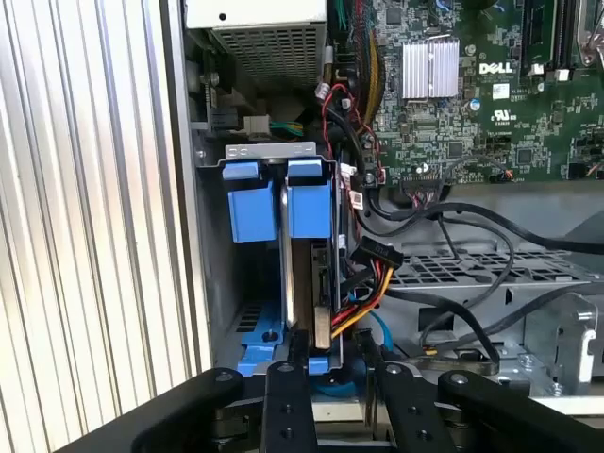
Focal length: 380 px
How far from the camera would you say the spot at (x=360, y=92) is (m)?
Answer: 0.253 metres
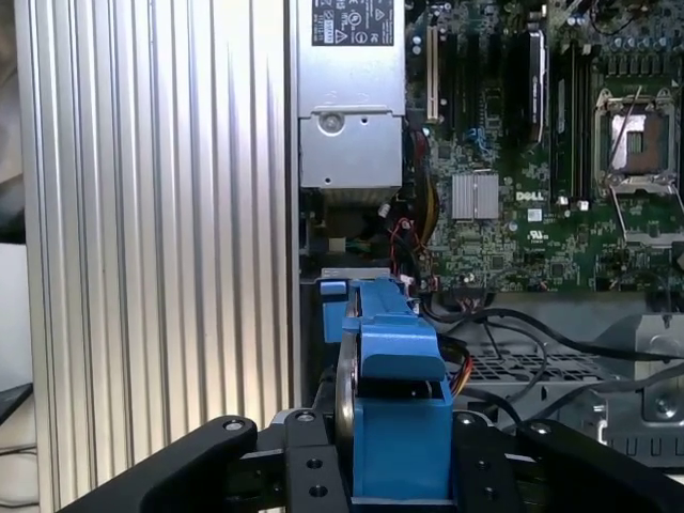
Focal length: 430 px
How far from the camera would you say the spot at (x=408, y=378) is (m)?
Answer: 0.103 metres
